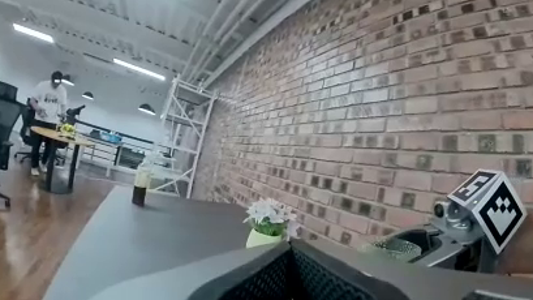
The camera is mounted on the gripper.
longest side of the plant near (273,218) = 18 centimeters
distance camera to the plant near (273,218) = 65 centimeters
the plant near (273,218) measured width = 13 centimeters
